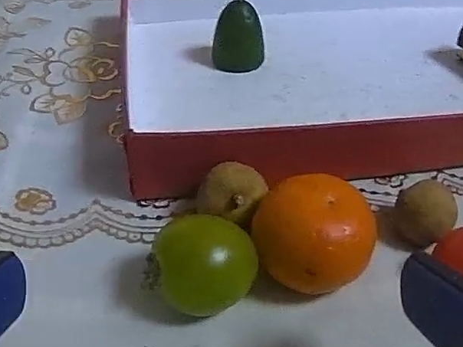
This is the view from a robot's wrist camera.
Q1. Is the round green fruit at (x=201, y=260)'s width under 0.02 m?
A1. No

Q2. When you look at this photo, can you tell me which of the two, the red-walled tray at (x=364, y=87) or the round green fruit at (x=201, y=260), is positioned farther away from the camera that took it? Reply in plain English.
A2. That's the red-walled tray.

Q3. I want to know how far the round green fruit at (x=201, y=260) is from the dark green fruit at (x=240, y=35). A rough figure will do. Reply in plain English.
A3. 0.17 m

